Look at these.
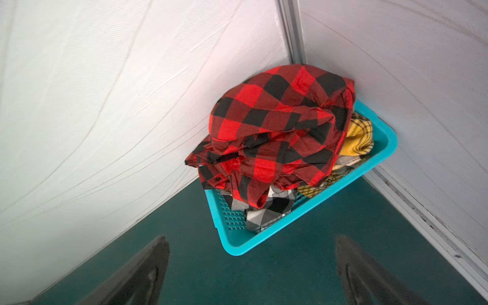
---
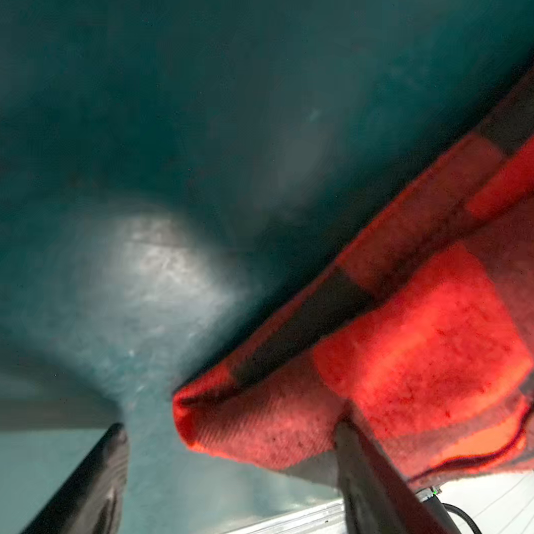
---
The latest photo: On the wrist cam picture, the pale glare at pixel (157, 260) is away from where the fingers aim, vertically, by 58 mm up.
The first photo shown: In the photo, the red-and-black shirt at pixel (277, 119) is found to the right of the gripper.
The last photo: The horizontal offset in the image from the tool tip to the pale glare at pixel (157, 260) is 14 mm left.
